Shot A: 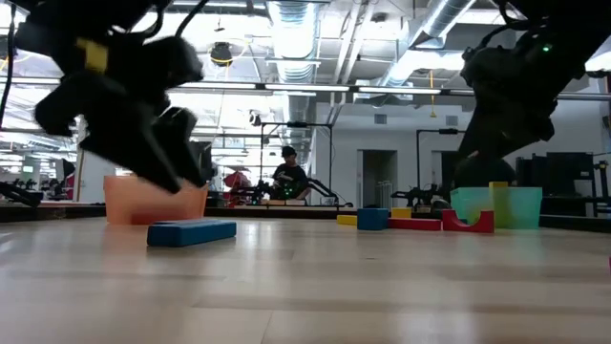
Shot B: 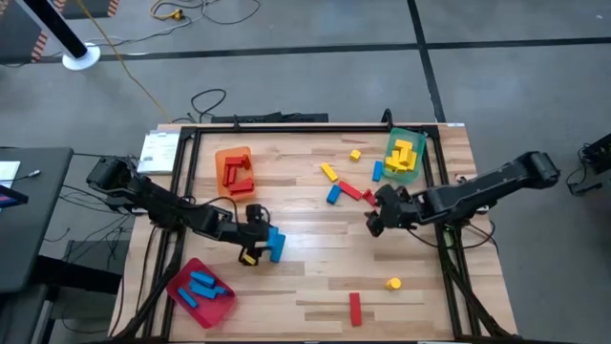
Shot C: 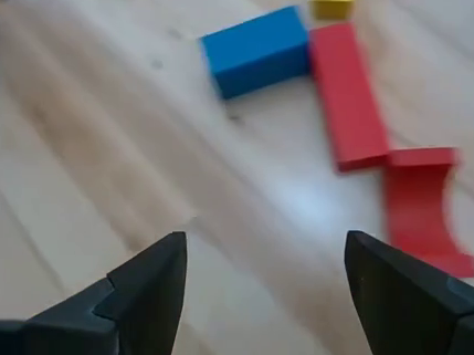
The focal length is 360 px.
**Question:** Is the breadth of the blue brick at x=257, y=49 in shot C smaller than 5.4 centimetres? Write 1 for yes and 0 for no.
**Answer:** 1

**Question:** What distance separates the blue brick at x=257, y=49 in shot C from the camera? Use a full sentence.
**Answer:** The range from the camera to the blue brick at x=257, y=49 in shot C is 20.5 centimetres.

